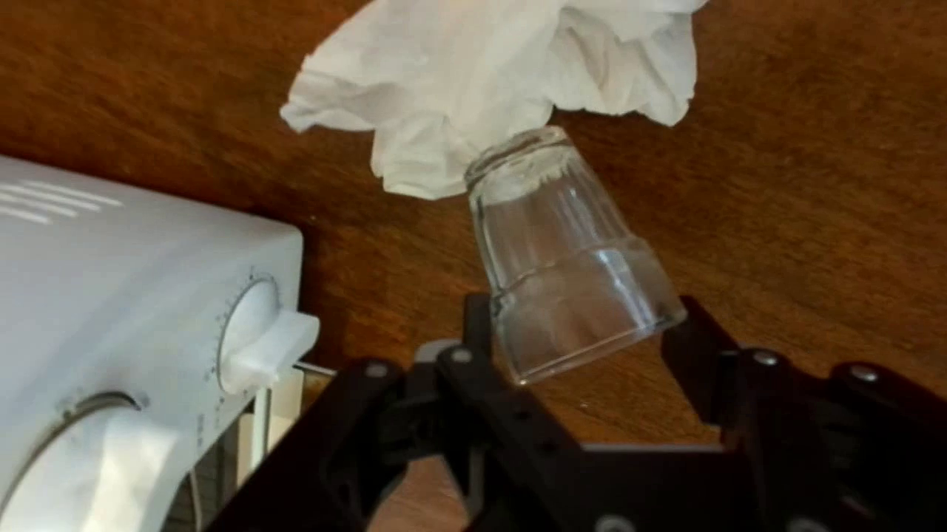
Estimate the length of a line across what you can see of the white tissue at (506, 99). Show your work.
Actual size ≈ 13.5 cm
Edges: (288, 99), (689, 99)
Size in pixels = 689 - 288 = 401 px
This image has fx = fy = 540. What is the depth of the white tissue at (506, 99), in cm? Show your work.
Depth = focal length × actual size / size in pixels = 540 × 13.5 / 401 = 18.2 cm
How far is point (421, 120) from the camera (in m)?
0.183
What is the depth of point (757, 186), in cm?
21.1
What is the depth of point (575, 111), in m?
0.210
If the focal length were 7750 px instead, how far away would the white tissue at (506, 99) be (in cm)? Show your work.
Depth = focal length × actual size / size in pixels = 7750 × 13.5 / 401 = 260.9 cm
